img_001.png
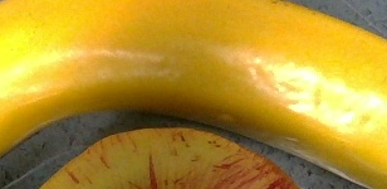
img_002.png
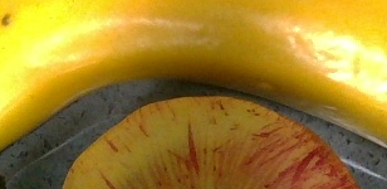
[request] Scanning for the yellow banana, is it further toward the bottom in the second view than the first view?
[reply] no
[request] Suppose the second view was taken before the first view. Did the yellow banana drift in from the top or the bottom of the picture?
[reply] the top
